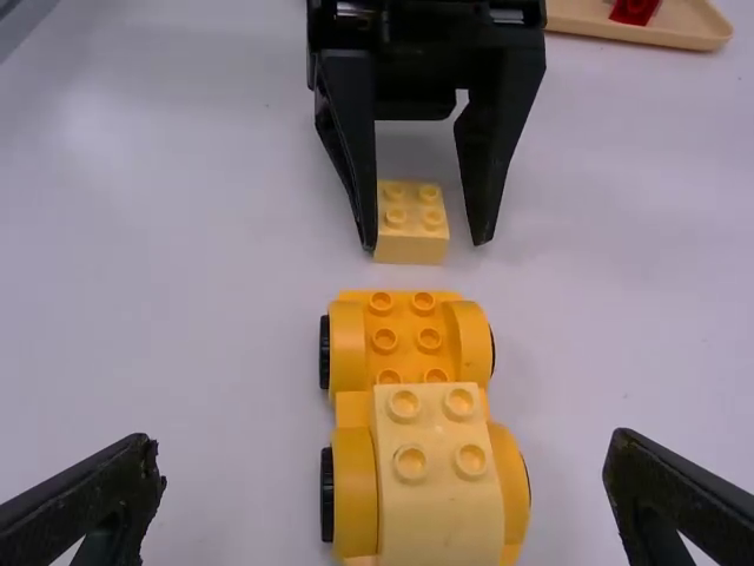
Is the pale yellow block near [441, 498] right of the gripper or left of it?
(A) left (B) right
B
